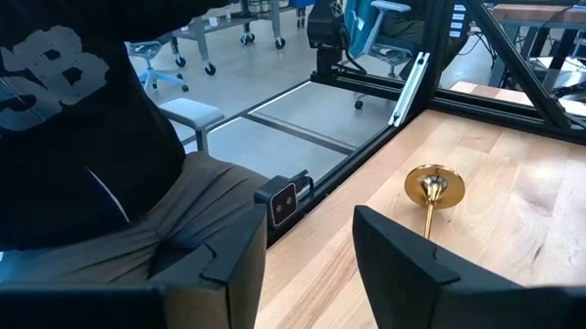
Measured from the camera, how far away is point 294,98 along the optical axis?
274.0cm

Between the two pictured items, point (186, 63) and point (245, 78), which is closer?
point (245, 78)

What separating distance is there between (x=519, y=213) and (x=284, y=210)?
0.286 meters

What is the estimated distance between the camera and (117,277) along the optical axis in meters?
0.590

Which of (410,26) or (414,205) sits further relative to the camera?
(410,26)

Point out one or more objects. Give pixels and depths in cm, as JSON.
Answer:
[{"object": "dark shirt", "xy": [60, 117], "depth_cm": 47.7}]

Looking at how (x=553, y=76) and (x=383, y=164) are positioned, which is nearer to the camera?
(x=383, y=164)

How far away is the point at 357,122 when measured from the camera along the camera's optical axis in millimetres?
2310

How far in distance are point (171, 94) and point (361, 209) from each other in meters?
3.129

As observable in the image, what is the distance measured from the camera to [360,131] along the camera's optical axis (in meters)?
2.210

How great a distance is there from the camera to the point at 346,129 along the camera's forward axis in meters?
2.232

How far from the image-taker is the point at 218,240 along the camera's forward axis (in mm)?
77

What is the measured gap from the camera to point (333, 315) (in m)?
0.291

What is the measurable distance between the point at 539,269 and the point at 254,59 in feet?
12.170

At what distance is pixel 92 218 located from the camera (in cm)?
55.9

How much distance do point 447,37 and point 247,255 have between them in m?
0.623

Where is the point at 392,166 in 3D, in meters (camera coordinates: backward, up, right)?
(-0.486, -0.004, 0.150)

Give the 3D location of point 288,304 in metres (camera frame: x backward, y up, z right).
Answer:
(-0.303, -0.133, -0.004)
